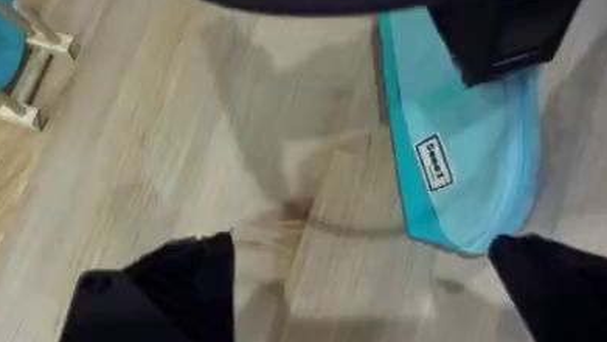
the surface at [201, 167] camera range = 43 centimeters
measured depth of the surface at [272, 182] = 42 centimeters
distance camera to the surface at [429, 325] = 38 centimeters
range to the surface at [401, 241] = 40 centimeters
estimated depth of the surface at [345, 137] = 42 centimeters
